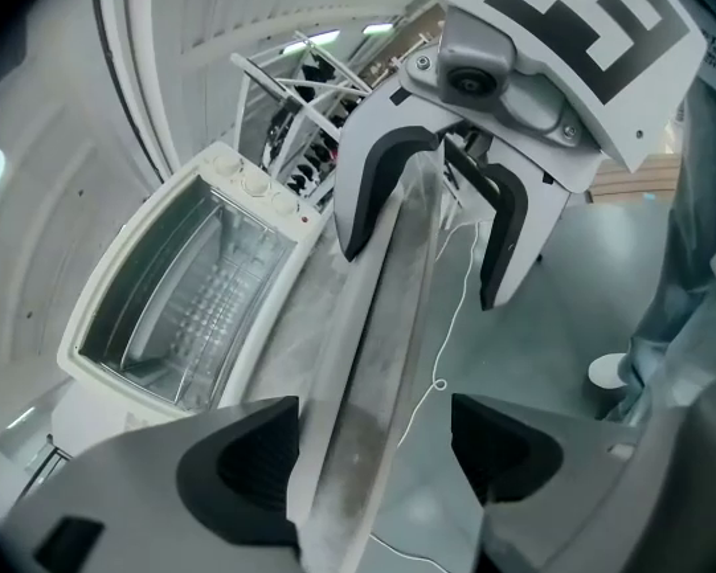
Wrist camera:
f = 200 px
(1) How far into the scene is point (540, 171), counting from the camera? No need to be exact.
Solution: Point (540, 171) sits 63 millimeters from the camera.
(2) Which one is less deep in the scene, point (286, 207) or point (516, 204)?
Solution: Of point (286, 207) and point (516, 204), nearest the camera position is point (516, 204).
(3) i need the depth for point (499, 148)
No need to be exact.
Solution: From the viewpoint of this photo, point (499, 148) is 68 millimeters away.
